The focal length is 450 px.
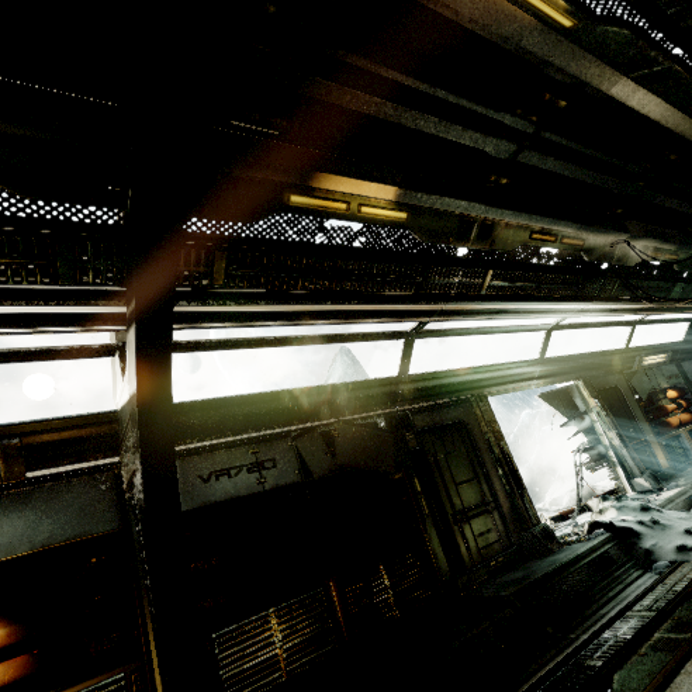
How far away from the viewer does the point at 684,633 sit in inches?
147

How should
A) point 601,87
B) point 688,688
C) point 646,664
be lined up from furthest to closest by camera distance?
1. point 601,87
2. point 646,664
3. point 688,688

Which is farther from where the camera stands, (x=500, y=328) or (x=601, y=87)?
(x=500, y=328)

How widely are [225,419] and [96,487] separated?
143 centimetres

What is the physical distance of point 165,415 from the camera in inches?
151

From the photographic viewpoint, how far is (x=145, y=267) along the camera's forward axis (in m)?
3.31

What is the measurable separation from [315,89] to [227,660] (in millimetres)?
5272

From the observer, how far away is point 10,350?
155 inches

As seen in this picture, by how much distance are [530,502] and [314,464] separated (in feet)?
12.5

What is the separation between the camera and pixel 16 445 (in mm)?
4137

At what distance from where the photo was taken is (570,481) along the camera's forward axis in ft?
66.2

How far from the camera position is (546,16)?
126 inches

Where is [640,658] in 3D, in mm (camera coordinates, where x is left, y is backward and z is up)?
(-2524, -3586, -2683)

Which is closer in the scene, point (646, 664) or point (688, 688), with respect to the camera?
point (688, 688)

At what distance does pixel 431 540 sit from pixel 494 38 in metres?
5.73

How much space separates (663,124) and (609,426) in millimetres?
6496

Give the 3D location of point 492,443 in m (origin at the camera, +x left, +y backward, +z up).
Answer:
(-2.49, -7.39, -1.66)

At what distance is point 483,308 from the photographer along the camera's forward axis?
644cm

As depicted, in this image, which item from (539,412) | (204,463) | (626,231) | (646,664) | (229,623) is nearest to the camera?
(646,664)

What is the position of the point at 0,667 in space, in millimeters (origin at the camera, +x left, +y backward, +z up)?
(2883, -3778, -2700)

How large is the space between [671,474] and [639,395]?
1977mm

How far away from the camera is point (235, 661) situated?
455cm

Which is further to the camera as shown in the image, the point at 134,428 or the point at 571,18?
the point at 134,428
